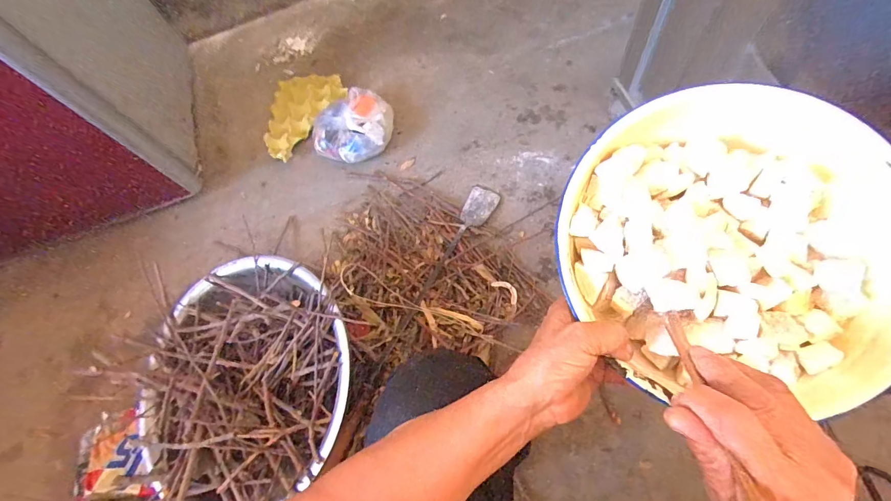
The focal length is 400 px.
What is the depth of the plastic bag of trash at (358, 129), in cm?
95.6
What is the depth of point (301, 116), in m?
1.01
